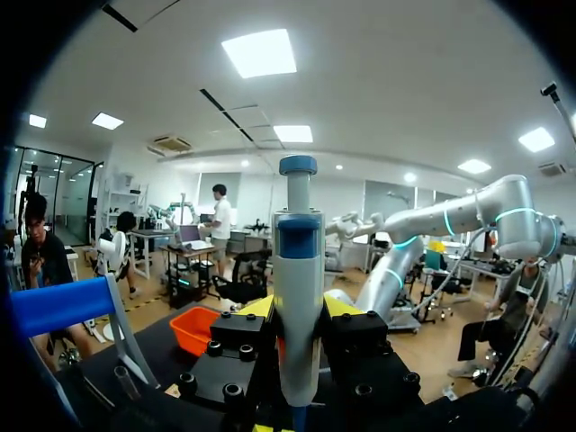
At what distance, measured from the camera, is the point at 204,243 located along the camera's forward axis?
224.2 centimetres

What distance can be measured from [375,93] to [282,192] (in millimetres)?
3930

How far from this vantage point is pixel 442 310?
6.650 ft

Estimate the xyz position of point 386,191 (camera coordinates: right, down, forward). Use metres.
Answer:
(2.541, -0.971, 4.981)

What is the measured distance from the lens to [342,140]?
3082 mm

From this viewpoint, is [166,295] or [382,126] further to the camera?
[382,126]

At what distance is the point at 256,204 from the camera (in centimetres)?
535.3

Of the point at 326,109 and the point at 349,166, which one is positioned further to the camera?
the point at 349,166

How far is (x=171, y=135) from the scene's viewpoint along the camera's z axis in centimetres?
283.6

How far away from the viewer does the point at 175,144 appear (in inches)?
127.44

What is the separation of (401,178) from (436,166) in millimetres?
1196

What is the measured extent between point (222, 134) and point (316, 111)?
6.038 ft

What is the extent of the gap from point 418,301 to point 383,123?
2820mm

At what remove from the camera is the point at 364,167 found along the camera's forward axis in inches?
158.22

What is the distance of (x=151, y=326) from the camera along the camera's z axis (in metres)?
0.444

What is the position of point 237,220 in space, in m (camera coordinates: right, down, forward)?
(-1.753, -0.153, 5.396)

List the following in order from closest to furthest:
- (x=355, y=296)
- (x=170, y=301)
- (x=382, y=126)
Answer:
(x=170, y=301) → (x=382, y=126) → (x=355, y=296)
